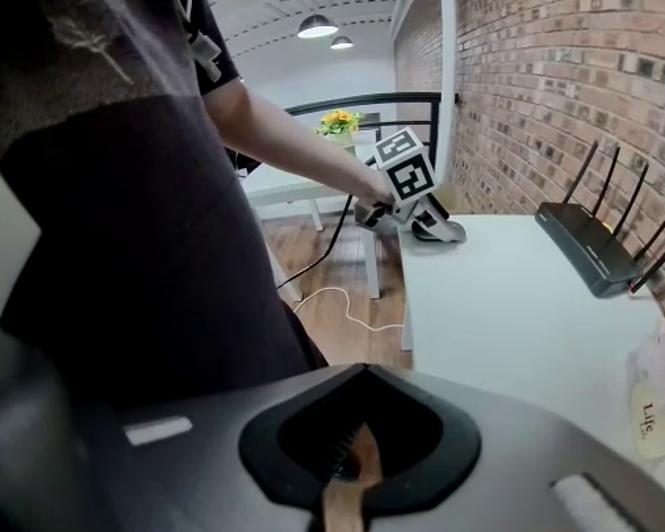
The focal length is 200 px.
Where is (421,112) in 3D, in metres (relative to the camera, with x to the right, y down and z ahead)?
(0.673, -1.274, 1.273)

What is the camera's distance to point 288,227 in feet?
6.289

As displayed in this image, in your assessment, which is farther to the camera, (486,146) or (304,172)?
(486,146)

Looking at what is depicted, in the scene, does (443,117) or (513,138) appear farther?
(443,117)

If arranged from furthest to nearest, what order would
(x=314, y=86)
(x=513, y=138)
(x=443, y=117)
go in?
(x=314, y=86)
(x=443, y=117)
(x=513, y=138)

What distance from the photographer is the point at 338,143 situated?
71.2cm

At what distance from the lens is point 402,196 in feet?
0.841

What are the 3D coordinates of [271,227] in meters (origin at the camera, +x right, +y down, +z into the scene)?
(-0.621, -0.381, 1.993)

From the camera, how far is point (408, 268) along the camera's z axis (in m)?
0.320

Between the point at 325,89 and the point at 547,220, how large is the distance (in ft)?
14.731

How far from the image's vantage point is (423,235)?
1.119ft

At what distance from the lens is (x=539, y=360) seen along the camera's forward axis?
0.158m

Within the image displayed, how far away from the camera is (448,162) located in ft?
4.551

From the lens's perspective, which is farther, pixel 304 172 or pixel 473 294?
pixel 304 172

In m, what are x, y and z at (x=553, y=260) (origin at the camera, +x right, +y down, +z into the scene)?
(0.418, -0.011, 0.238)

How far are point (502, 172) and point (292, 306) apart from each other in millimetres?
1435

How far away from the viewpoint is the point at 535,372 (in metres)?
0.152

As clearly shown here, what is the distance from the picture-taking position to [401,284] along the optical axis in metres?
1.188

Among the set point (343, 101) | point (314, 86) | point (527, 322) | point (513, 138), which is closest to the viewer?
point (527, 322)

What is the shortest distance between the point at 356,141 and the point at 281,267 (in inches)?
30.22

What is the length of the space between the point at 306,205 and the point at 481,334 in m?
1.984

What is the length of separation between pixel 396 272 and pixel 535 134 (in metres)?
1.062

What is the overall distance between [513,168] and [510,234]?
68.0cm
